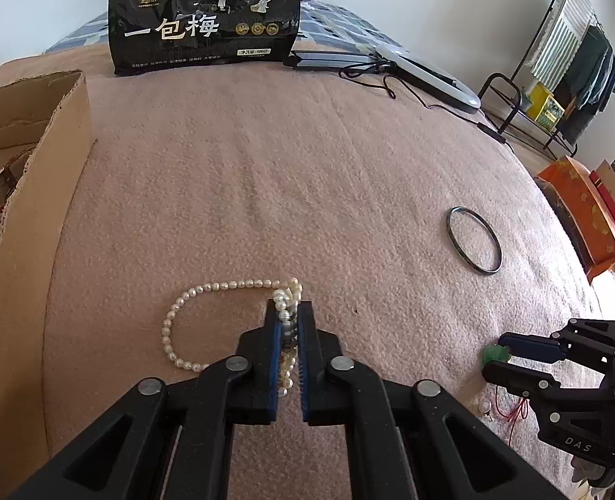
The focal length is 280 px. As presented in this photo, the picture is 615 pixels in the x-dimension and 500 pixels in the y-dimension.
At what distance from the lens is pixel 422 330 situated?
15.5 cm

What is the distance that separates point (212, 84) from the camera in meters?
0.242

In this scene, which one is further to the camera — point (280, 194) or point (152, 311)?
point (280, 194)

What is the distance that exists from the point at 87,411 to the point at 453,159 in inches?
15.22

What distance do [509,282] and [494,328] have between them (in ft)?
0.189

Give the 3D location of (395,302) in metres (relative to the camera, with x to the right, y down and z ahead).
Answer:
(0.053, 0.032, 0.160)

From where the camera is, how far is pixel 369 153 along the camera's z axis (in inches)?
9.30

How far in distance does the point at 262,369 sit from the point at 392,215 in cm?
15.9

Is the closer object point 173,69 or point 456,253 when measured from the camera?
point 456,253

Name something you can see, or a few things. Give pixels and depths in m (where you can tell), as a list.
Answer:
- pearl necklace (195, 310)
- pink blanket (241, 178): 0.180 m
- cardboard box (36, 205)

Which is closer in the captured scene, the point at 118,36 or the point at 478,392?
the point at 478,392

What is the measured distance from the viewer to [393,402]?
66 millimetres

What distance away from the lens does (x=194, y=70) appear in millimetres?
255

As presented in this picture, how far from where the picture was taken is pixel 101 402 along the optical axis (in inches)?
3.47

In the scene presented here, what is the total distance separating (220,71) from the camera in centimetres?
26.4

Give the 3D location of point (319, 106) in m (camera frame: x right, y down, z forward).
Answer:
(0.014, -0.147, 0.262)

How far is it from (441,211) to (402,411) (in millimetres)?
198

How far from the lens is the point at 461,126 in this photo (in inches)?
14.48
